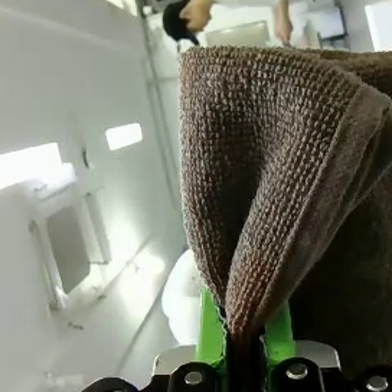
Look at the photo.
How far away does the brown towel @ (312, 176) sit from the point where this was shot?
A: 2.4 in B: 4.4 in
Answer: B
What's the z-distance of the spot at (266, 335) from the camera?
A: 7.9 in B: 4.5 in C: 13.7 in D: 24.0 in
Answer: B
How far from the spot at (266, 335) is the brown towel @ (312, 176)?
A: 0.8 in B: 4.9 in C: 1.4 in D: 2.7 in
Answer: C
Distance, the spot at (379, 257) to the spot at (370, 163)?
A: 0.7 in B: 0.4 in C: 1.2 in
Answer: C
